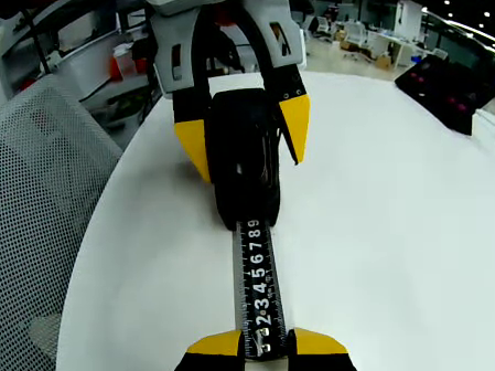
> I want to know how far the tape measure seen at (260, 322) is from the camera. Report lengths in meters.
0.120
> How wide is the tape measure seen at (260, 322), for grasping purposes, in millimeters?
23
